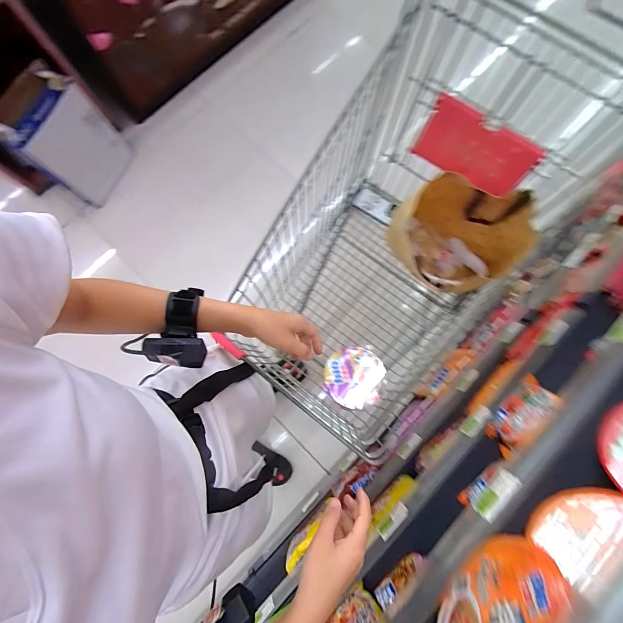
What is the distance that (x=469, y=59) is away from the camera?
2.102 feet

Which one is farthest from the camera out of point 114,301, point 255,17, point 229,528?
point 255,17

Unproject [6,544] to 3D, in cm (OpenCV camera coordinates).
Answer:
(-14.0, 10.7, 14.7)

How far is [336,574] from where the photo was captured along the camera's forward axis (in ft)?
1.117

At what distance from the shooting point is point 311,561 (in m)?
0.348

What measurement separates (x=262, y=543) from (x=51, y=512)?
46.65 inches

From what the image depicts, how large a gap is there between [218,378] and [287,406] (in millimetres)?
823

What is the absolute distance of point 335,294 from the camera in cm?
93.9

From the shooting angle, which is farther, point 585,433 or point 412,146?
point 412,146

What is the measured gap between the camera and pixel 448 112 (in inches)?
28.71

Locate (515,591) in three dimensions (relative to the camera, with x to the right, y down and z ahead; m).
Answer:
(0.250, 0.343, 0.395)

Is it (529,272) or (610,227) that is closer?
(610,227)

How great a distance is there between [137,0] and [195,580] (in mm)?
1743

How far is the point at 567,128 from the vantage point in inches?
24.34

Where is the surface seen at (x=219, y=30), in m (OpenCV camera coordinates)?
(-0.429, -1.306, 1.496)

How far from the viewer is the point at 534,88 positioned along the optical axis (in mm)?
608

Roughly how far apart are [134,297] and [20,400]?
211mm

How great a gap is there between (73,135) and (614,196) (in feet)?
6.939

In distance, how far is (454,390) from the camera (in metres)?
1.012

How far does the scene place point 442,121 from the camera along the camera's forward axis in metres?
0.750

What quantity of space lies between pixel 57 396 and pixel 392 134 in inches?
35.84

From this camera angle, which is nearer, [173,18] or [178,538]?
[178,538]

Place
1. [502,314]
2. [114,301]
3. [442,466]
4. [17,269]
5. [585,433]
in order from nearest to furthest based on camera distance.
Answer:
1. [17,269]
2. [114,301]
3. [585,433]
4. [442,466]
5. [502,314]
